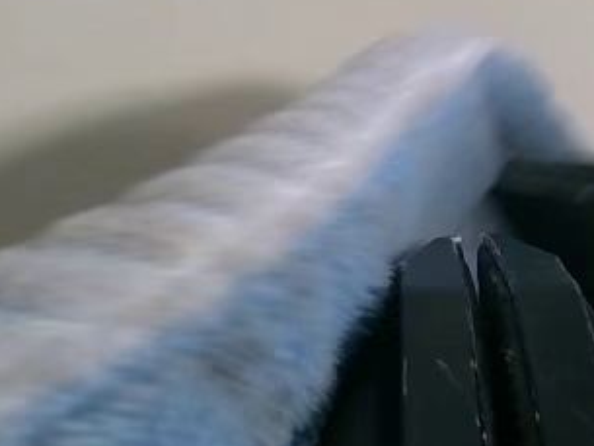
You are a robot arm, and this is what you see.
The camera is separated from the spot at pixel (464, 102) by 11.7 centimetres.
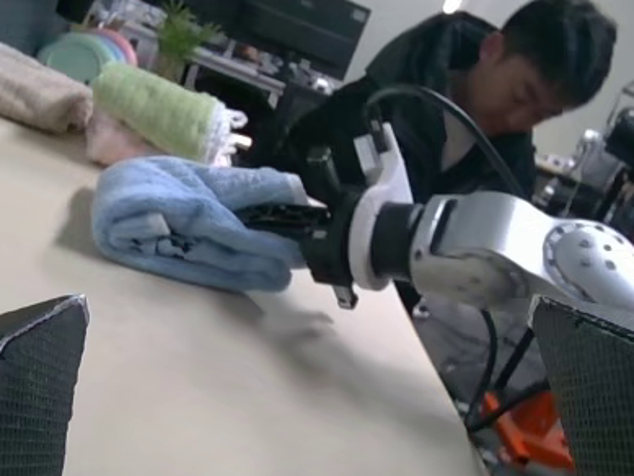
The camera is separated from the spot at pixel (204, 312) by 37.7 centimetres.
